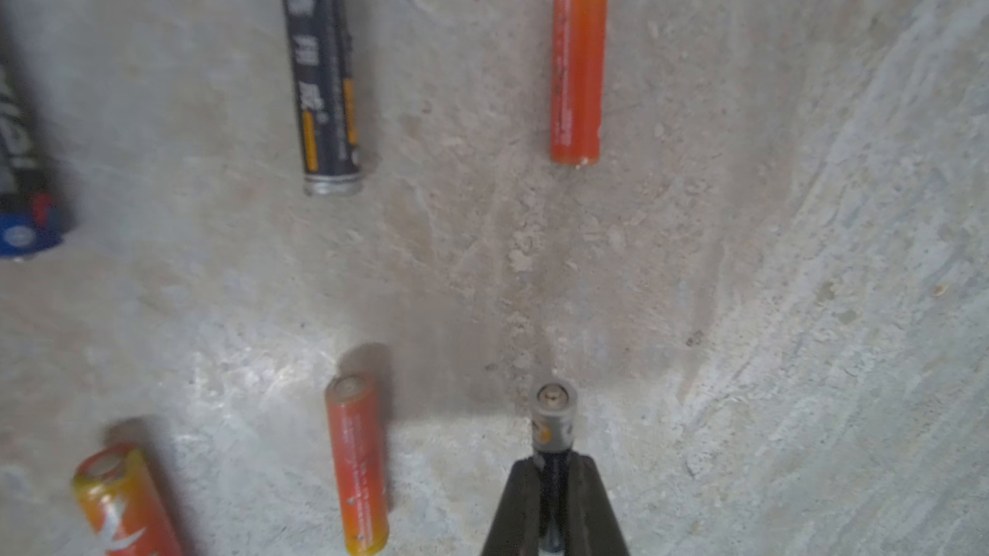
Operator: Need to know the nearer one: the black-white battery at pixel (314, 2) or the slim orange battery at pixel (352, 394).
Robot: It looks like the black-white battery is nearer.
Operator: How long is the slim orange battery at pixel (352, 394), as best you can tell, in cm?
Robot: Looks like 4.3 centimetres.
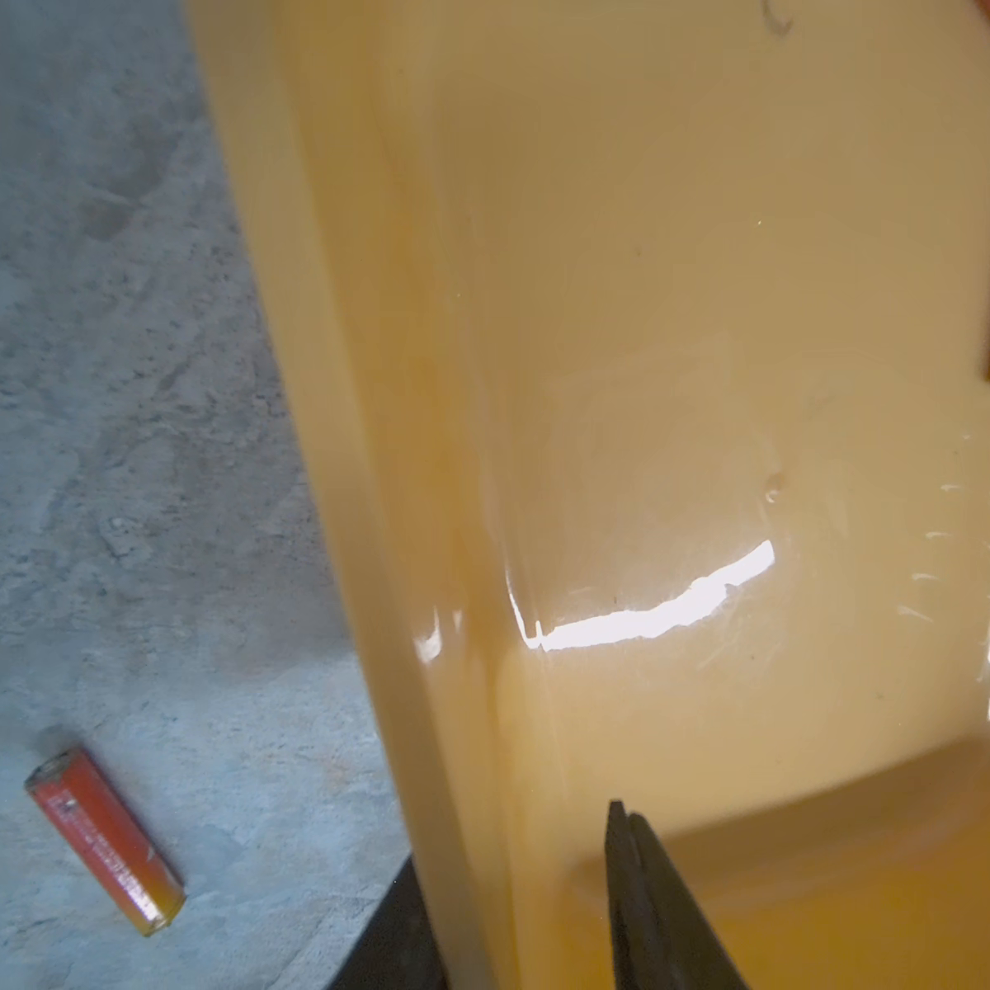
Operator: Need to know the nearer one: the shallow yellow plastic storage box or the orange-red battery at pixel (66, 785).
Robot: It looks like the orange-red battery is nearer.
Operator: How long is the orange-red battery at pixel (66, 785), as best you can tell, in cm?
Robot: Looks like 4.5 centimetres.
